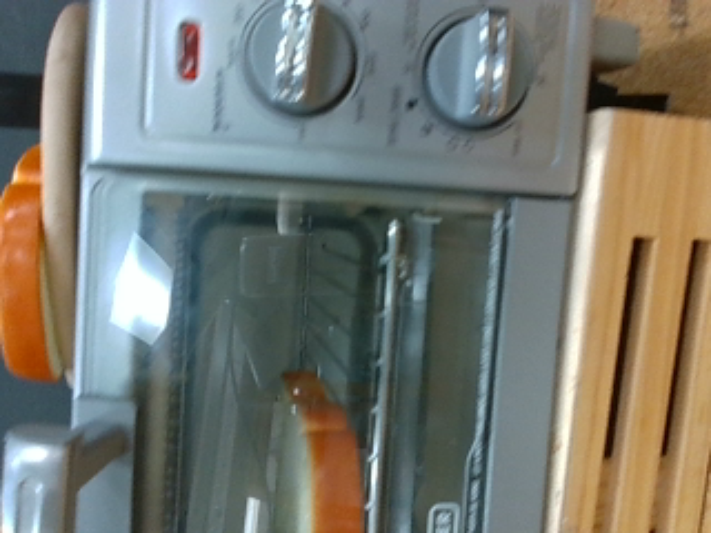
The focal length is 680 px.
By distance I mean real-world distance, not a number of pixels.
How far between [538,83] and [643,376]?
0.117 metres

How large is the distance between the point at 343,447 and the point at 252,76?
0.464ft

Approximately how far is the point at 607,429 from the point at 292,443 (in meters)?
0.123

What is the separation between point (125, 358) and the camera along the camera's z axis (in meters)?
0.250

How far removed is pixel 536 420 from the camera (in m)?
0.258

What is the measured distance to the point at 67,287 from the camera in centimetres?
29.8

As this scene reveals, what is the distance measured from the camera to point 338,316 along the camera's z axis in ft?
0.838

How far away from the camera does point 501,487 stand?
26.1 cm

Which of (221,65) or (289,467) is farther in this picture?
(289,467)

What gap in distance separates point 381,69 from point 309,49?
0.029 meters

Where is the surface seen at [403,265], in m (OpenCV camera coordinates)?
(0.013, 0.000, 0.252)

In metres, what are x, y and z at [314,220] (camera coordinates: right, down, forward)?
(-0.019, -0.016, 0.247)

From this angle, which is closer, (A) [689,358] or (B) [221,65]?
(B) [221,65]

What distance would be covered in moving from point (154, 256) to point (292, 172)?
0.195ft

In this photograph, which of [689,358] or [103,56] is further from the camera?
[689,358]

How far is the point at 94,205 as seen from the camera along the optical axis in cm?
24.4

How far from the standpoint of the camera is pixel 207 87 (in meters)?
0.234

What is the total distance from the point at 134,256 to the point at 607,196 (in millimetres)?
172

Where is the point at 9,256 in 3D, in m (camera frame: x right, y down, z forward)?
(-0.150, -0.004, 0.287)

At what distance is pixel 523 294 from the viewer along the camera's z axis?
0.252 meters

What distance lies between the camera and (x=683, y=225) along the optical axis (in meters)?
0.255
